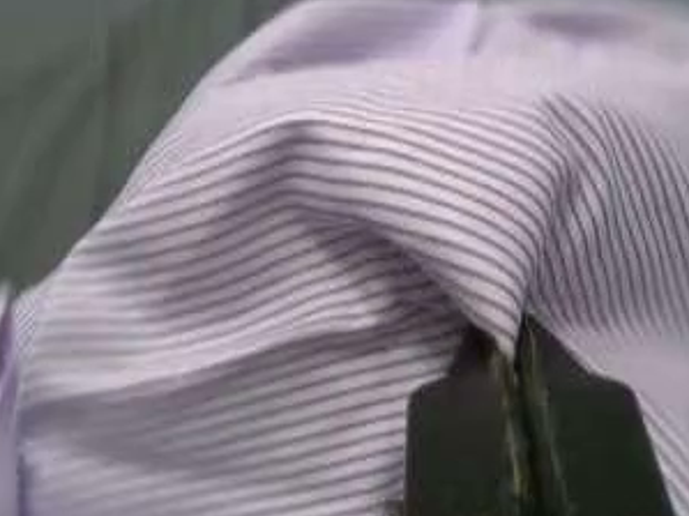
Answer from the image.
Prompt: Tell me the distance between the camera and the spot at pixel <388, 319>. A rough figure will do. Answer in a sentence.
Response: The camera is 15 cm from the spot at pixel <388, 319>.

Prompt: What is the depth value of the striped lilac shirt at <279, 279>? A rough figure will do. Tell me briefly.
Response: 16 cm from the camera.

